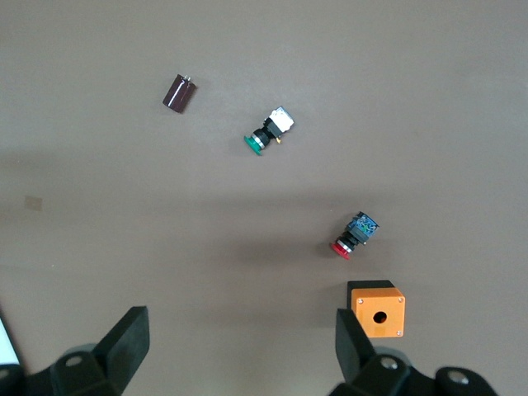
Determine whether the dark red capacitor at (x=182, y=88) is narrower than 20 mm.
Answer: no
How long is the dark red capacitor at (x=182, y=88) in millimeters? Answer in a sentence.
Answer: The actual length of the dark red capacitor at (x=182, y=88) is close to 53 mm.
